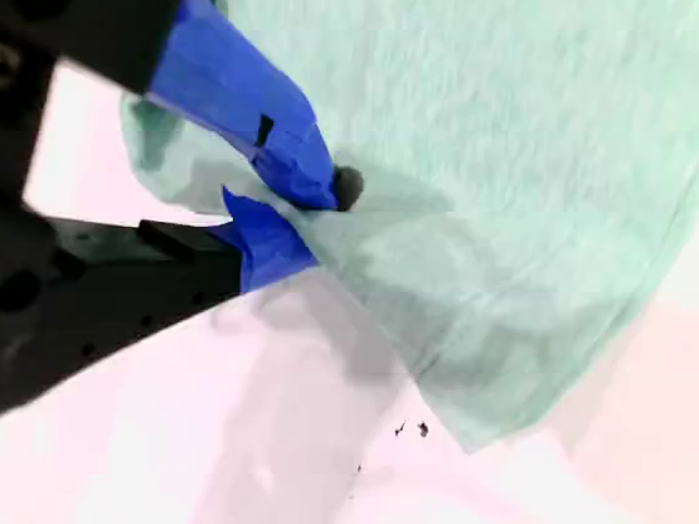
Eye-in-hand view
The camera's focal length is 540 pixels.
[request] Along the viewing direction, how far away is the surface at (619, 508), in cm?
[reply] Roughly 12.0 centimeters from the viewpoint.
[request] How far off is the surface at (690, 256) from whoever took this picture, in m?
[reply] The surface at (690, 256) sits about 0.102 meters away.
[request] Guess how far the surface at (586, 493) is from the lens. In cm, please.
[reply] Approximately 12.3 centimeters.
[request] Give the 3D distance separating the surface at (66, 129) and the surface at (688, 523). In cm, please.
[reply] It's about 27.2 centimeters.
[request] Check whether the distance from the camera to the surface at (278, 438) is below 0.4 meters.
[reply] yes
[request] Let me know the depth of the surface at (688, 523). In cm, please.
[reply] It's 11.2 centimeters away.
